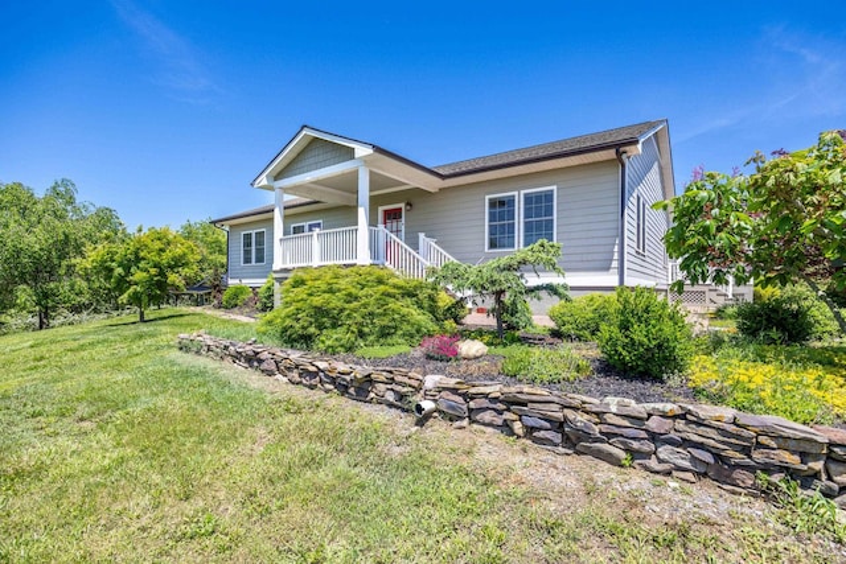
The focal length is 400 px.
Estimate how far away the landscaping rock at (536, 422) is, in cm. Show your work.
Endpoints: (520, 419), (557, 427)
Real size ≈ 31.0 cm
Size in the image = √((557 − 520)² + (427 − 419)²) = 38 px
Distance from the camera = focal length × real size ÷ size in the image = 400 × 31.0 ÷ 38 = 326.3 cm
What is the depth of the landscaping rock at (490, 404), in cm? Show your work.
Endpoints: (468, 404), (506, 406)
Real size ≈ 34.3 cm
Size in the image = √((506 − 468)² + (406 − 404)²) = 38 px
Distance from the camera = focal length × real size ÷ size in the image = 400 × 34.3 ÷ 38 = 361.1 cm
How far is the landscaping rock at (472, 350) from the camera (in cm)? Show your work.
Endpoints: (457, 349), (488, 349)
Real size ≈ 39.3 cm
Size in the image = 488 − 457 = 31 px
Distance from the camera = focal length × real size ÷ size in the image = 400 × 39.3 ÷ 31 = 507.1 cm
